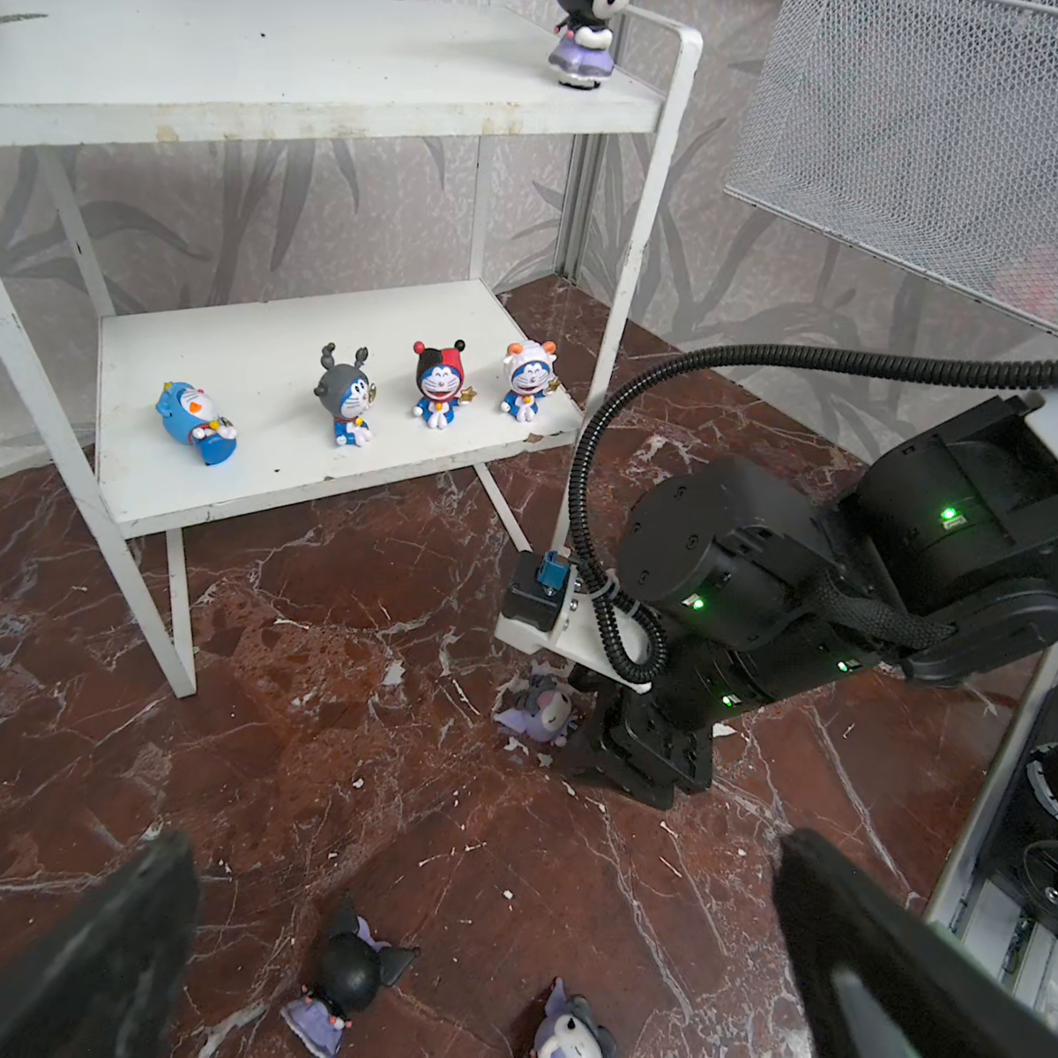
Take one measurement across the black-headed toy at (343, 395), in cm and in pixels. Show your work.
True size ≈ 4.5 cm
Edges: (339, 444), (346, 363)
Apparent size = √((346 - 339)² + (444 - 363)²) = 81 px
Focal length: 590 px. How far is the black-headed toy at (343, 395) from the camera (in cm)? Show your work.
Distance = focal length · true size / apparent size = 590 · 4.5 / 81 = 32.8 cm
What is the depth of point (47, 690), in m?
0.412
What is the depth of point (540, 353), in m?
0.366
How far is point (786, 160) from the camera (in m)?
0.666
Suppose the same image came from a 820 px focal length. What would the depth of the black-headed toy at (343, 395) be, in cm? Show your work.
Distance = focal length · true size / apparent size = 820 · 4.5 / 81 = 45.6 cm
